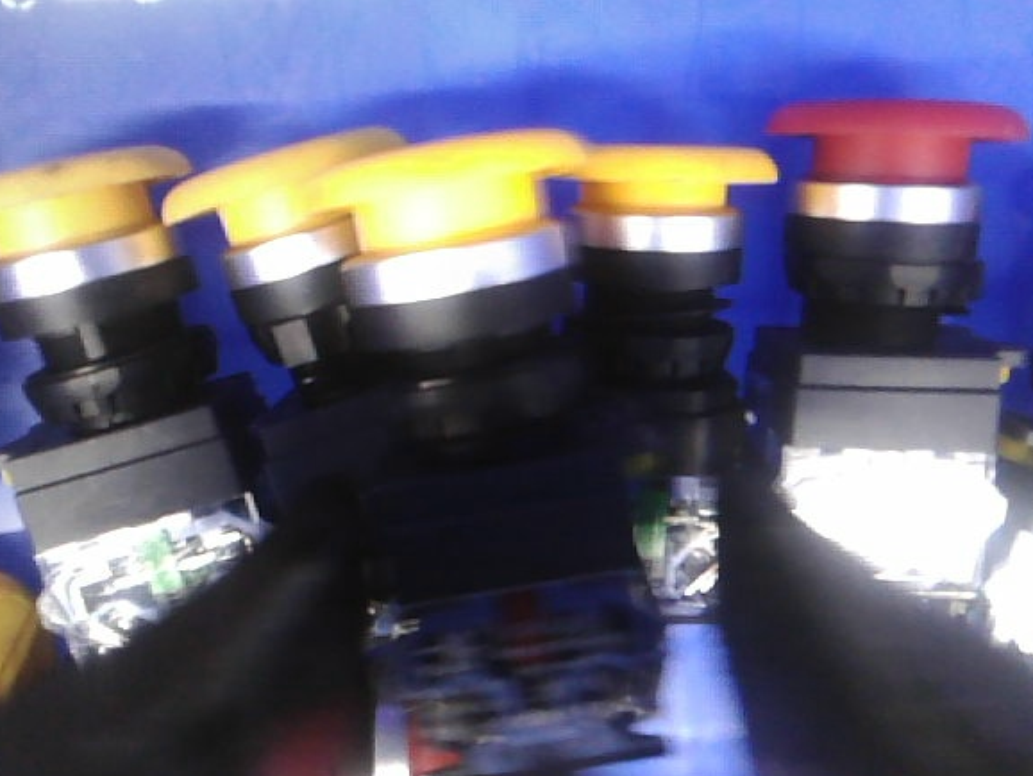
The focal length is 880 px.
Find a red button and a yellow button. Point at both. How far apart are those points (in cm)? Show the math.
Red button: pixel (894, 142), depth ≈ 12.8 cm
Yellow button: pixel (88, 199), depth ≈ 12.1 cm
Gap in the image plane ≈ 11.3 cm
Depth gap = 12.8 - 12.1 = 0.7 cm
Straight-line distance = √(gap in the image plane² + depth gap²) = √(11.3² + 0.7²) = 11.3 cm
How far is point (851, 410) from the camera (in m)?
0.134
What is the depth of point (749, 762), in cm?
10.1
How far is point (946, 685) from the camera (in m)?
0.065
